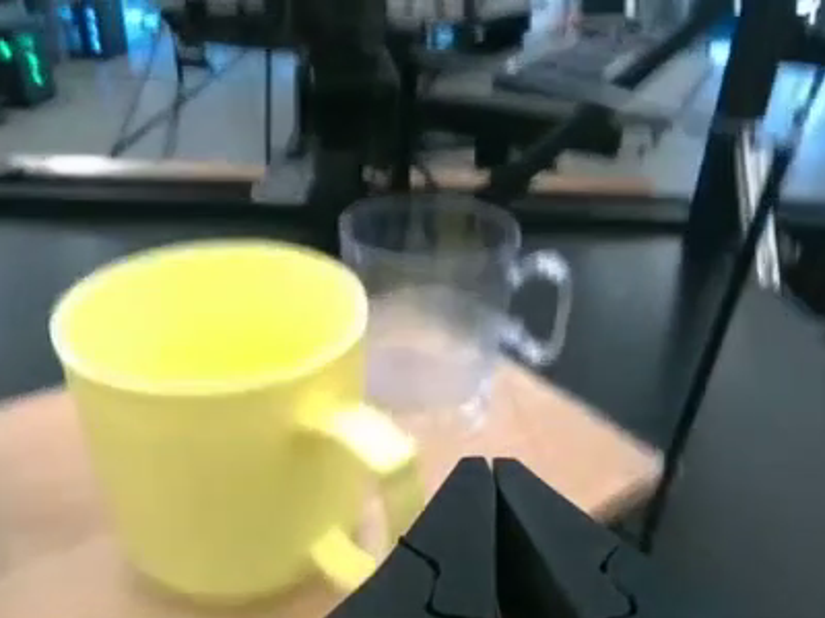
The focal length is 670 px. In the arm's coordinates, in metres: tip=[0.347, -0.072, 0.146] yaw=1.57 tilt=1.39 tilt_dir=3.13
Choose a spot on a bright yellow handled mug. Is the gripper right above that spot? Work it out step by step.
Bright yellow handled mug: pixel (223, 431)
Where the gripper would land: below the picture
Offset right in the picture ≈ -0.064 m
Offset up in the picture ≈ 0.062 m
Picture right, in the arm's axes = (cos(yaw), sin(yaw)) = (cos(1.57), sin(1.57)) = (0.001, 1.000)
Picture up, in the arm's axes = (-sin(yaw), cos(yaw)) = (-1.000, 0.001)
Move = offset right × picture right + offset up × picture up = -0.064 × (0.001, 1.000) + 0.062 × (-1.000, 0.001) = (-0.062, -0.064) m
Goal = tip + move = (0.347, -0.072) + (-0.062, -0.064) = (0.285, -0.136) m
Length of the move = √((-0.062)² + (-0.064)²) = 0.089 m
Lined up (within 0.02 m)? 0.089 ≥ 0.02, so no
